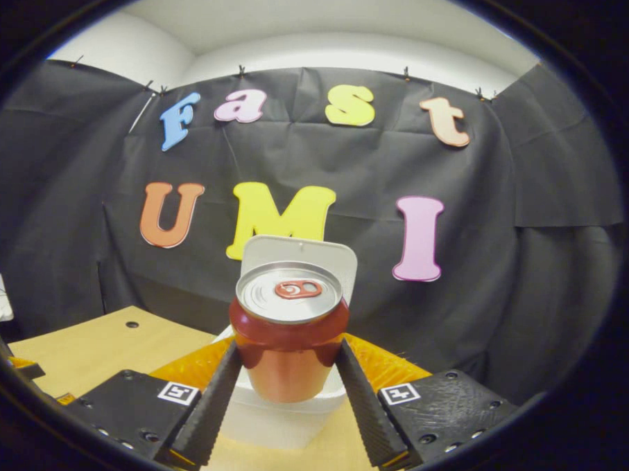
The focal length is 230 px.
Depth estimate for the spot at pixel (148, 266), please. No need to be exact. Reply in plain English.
The spot at pixel (148, 266) sits about 28 in away.
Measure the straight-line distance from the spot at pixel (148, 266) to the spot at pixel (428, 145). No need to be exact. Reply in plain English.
Straight line: 48 in.
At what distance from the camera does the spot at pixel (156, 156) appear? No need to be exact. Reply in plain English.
The spot at pixel (156, 156) sits about 30 in away.
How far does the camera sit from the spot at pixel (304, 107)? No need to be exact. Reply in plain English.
Maybe 30 in.
